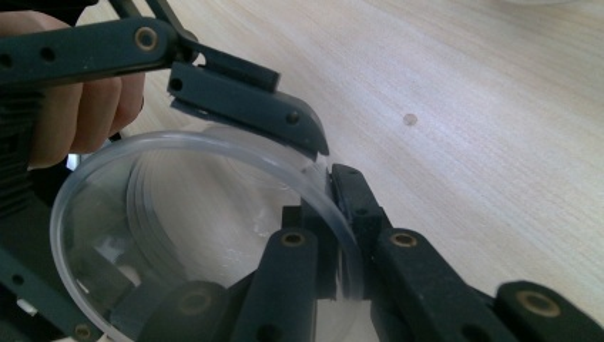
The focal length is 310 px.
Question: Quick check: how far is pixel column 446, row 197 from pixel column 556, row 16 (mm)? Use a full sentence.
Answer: The direct distance between pixel column 446, row 197 and pixel column 556, row 16 works out to 89 mm.

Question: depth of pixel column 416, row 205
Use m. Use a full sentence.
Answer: Pixel column 416, row 205 is at a depth of 0.137 m.

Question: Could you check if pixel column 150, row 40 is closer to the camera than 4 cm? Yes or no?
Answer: no

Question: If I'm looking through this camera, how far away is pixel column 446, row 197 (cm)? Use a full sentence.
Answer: The distance between the lens and pixel column 446, row 197 is 13.2 cm.

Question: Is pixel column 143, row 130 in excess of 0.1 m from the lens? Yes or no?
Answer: yes

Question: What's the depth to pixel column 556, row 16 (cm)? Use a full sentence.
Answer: Relative to the camera, pixel column 556, row 16 sits at a depth of 13.0 cm.

